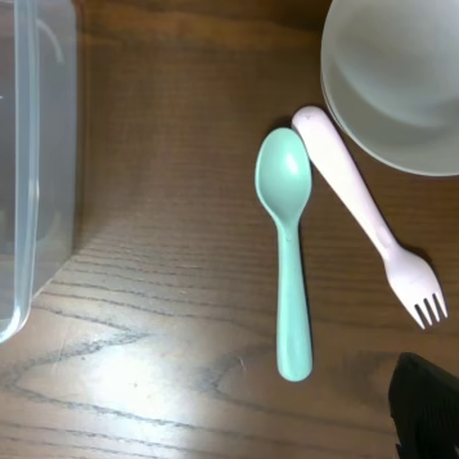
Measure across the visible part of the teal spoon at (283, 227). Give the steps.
True span ≈ 15.9 cm
Opposite edges: (283, 129), (283, 377)
Span in pixels = 377 - 129 = 248 px
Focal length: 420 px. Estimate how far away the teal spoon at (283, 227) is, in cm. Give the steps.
Depth = focal length × true span / span in pixels = 420 × 15.9 / 248 = 26.9 cm
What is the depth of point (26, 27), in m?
0.244
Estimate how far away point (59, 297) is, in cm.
27.8
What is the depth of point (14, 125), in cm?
26.0
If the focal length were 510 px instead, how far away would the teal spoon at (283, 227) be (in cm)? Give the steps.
Depth = focal length × true span / span in pixels = 510 × 15.9 / 248 = 32.7 cm
